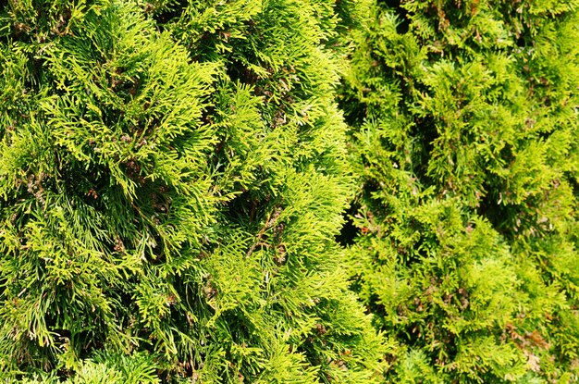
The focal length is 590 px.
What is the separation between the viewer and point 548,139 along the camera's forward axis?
4129 millimetres

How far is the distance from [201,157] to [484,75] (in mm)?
2191

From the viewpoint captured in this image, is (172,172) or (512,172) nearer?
(172,172)

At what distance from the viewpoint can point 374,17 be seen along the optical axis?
3896 millimetres

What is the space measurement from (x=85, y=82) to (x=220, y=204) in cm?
74

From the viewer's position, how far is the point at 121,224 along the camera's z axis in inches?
92.4

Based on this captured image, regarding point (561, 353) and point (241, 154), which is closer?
point (241, 154)

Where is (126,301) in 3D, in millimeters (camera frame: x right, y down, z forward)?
(-678, 453, 2461)

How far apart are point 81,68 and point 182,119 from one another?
0.41m

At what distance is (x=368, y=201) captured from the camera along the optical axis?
3.94 m

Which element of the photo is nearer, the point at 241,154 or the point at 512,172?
the point at 241,154

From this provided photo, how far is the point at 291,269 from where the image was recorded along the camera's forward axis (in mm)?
2787

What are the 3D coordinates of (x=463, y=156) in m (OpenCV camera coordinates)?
(1.13, -0.23, 3.83)

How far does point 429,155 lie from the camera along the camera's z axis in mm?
3980

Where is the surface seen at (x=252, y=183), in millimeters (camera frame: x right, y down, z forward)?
(-167, -37, 2646)

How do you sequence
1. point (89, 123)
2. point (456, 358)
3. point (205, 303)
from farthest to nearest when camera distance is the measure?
1. point (456, 358)
2. point (205, 303)
3. point (89, 123)

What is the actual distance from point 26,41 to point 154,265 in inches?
39.1

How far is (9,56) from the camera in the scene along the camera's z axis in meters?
2.18

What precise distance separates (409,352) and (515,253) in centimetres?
110

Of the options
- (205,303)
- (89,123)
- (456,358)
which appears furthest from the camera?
(456,358)

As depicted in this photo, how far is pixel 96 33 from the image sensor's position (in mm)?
2166

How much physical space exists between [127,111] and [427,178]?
7.81 feet

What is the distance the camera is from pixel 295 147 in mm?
2824
